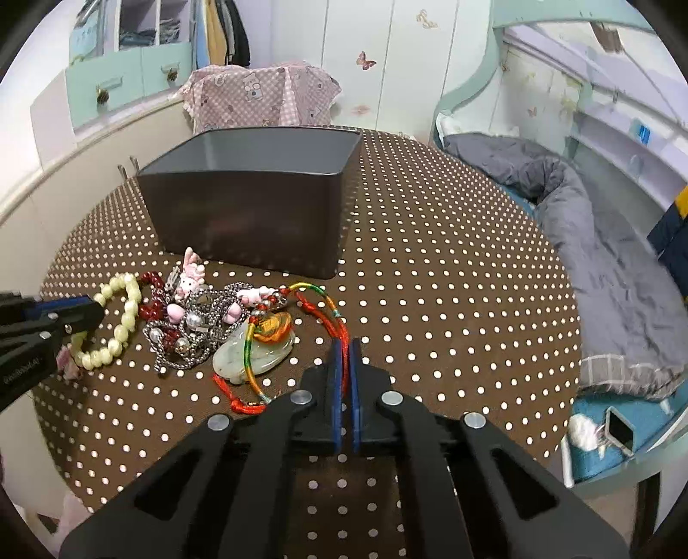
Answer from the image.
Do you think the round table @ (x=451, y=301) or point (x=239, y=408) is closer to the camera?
point (x=239, y=408)
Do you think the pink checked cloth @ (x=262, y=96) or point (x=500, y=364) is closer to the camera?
point (x=500, y=364)
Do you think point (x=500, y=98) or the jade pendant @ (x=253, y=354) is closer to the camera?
jade pendant @ (x=253, y=354)
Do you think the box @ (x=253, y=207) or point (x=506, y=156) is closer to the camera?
box @ (x=253, y=207)
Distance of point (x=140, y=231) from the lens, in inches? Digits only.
7.5
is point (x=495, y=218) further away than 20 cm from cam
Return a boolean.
True
